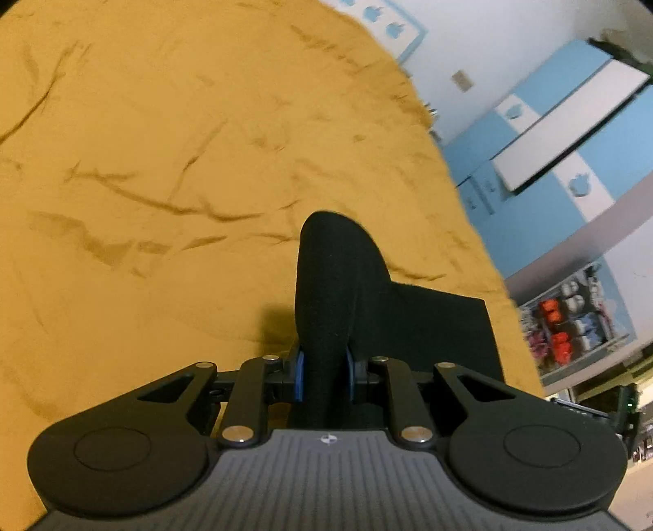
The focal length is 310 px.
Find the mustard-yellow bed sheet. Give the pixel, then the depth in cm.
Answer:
(163,143), 24.3 cm

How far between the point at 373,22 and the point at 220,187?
1.792 metres

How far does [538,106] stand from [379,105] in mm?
1467

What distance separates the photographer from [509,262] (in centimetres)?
143.8

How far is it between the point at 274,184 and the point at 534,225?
5.159 feet

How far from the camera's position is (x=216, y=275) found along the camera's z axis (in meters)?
0.205

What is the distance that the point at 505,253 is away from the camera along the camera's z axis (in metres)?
1.477

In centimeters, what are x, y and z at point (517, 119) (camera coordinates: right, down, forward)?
(130.8, -102.3, 155.9)

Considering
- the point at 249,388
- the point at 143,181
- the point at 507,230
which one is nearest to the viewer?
the point at 249,388

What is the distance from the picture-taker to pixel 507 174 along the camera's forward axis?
5.120 ft

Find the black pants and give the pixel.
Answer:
[338, 286]

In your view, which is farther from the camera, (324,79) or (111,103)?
(324,79)

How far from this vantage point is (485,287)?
0.565 m

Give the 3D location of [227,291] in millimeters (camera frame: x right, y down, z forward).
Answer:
(-68, 15, 205)

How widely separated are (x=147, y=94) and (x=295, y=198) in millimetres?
233

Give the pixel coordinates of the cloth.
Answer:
(440, 326)

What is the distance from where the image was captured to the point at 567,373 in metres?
1.241

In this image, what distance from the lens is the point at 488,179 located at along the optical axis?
170.0cm

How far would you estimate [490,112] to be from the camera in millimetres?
1788

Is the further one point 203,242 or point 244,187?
point 244,187
